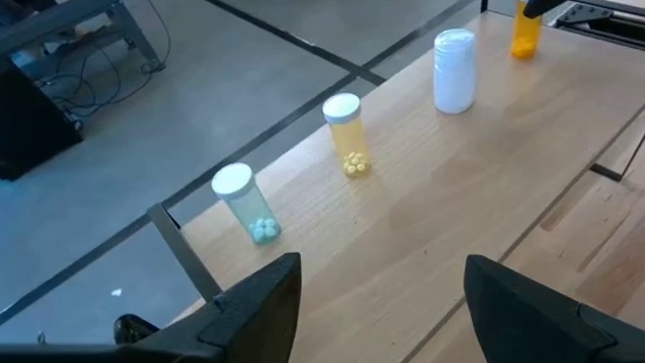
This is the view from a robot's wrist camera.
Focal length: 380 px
The small pale medicine bottle at (234, 186), as compared with the white bottle at (455, 40), is found further to the left in the image.
The horizontal direction the small pale medicine bottle at (234, 186) must move in the image to reach the cap at (342, 108) is right.
The answer for where the small pale medicine bottle at (234, 186) is vertically in the image relative to the white bottle at (455, 40) is down.
In image terms, the vertical direction the cap at (342, 108) must move to reach the small pale medicine bottle at (234, 186) is down.
